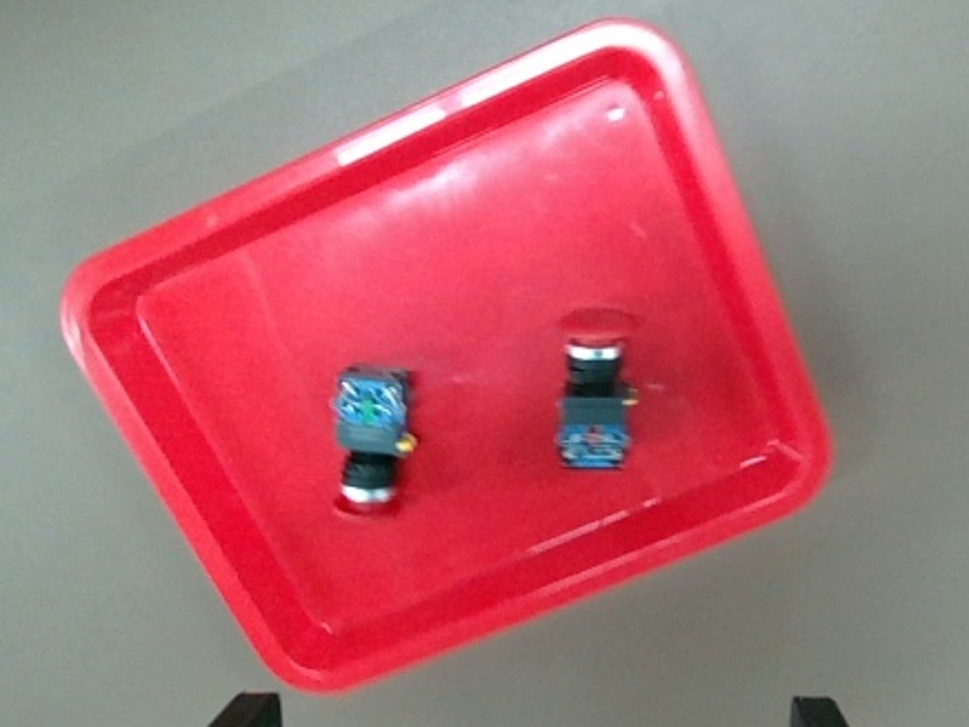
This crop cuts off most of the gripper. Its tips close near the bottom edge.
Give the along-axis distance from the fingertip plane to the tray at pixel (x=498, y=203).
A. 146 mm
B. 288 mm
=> B.
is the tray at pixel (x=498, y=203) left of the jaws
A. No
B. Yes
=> B.
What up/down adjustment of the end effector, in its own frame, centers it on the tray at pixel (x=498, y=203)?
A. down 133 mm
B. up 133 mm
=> B.
